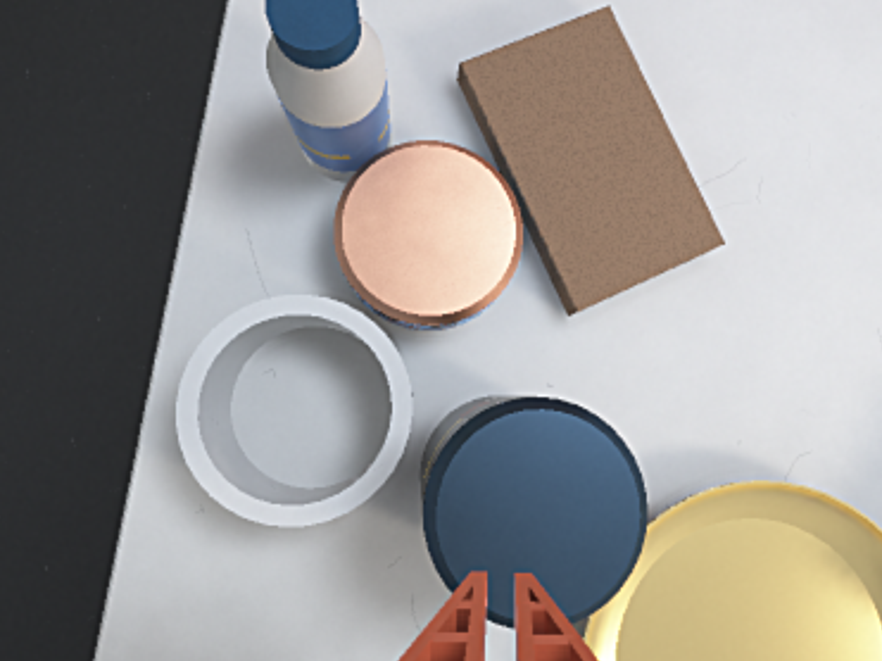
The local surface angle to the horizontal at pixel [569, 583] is 0 deg.
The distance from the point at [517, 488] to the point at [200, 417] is 0.136 meters.
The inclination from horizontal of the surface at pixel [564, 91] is 0 deg.
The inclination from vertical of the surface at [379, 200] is 90 deg.
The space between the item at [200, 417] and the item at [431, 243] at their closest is 0.006 meters.
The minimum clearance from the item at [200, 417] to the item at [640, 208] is 0.084 meters.
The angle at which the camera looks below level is 84 deg.
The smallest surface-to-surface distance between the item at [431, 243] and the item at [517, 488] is 0.036 meters.
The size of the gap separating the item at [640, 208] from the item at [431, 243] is 0.006 meters.
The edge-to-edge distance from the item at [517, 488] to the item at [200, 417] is 0.010 meters.
